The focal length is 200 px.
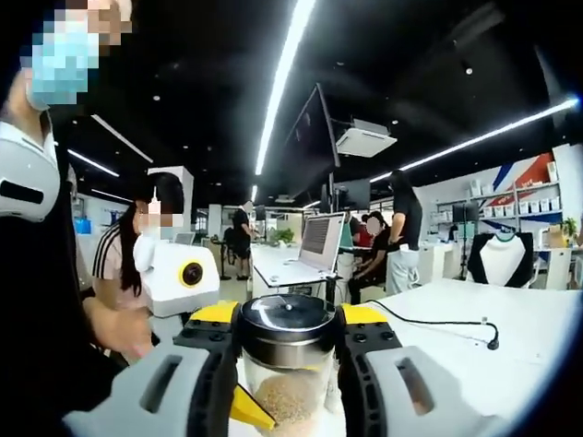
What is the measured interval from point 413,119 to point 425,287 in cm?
314.4

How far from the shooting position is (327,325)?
0.280ft

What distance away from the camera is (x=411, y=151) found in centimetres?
363.0

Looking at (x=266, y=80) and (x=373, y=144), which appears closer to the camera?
(x=266, y=80)

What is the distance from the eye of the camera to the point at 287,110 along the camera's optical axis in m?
2.806

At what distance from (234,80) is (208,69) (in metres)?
0.404

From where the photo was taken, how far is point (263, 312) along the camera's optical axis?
96 millimetres

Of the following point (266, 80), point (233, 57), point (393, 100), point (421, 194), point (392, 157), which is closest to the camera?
point (233, 57)

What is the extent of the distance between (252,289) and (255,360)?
2.269m

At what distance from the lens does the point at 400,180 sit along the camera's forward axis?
1.499 m

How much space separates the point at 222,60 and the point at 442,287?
287.7 cm

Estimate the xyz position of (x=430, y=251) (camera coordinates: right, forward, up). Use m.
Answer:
(2.331, 2.629, -0.549)

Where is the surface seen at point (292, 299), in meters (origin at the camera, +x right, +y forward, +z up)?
(0.001, 0.116, -0.051)

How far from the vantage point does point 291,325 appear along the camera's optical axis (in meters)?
0.083

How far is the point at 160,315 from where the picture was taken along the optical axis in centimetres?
12.6

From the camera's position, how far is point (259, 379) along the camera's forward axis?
0.080m

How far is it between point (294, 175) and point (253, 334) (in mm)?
951

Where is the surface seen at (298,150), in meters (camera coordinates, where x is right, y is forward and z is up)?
(0.034, 0.895, 0.325)

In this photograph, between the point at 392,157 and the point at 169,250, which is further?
the point at 392,157

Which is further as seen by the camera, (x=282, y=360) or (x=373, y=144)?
(x=373, y=144)

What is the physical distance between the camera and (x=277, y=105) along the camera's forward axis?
6.845 ft

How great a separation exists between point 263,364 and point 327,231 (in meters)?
0.757

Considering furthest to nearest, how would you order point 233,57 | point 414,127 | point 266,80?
point 414,127
point 266,80
point 233,57
